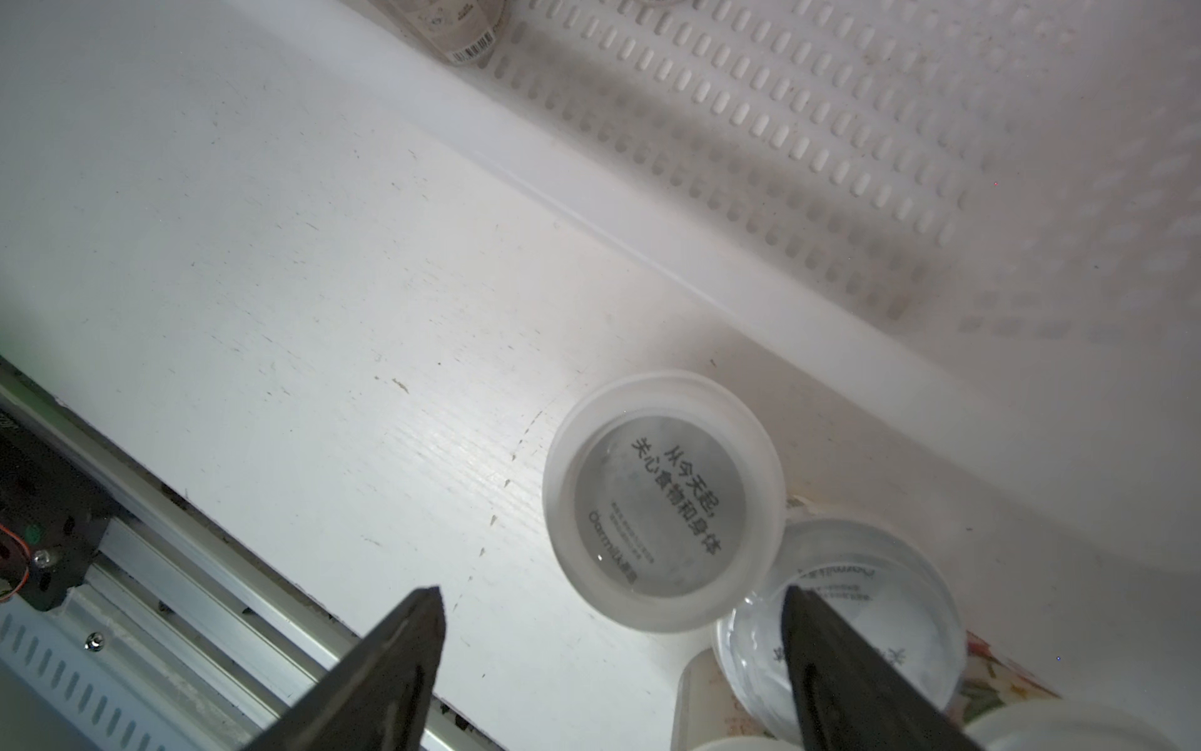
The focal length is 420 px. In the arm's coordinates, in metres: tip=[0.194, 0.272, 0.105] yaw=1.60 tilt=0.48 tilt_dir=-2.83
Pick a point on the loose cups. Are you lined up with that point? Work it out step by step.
Loose cups: at (662, 502)
Spot straight below the gripper: (619, 556)
Gap right in the image ≈ 0.012 m
Gap up in the image ≈ 0.016 m
Image right, in the arm's axes = (cos(yaw), sin(yaw)) = (cos(1.60), sin(1.60)) = (-0.029, 1.000)
Image up, in the arm's axes = (-sin(yaw), cos(yaw)) = (-1.000, -0.029)
Move = gap right × image right + gap up × image up = 0.012 × (-0.029, 1.000) + 0.016 × (-1.000, -0.029) = (-0.016, 0.012) m
New position = tip + move = (0.194, 0.272) + (-0.016, 0.012) = (0.178, 0.284) m
Length of the move = √((-0.016)² + 0.012²) = 0.02000 m
Lined up (within 0.02 m)? 0.02000 ≥ 0.02, so no
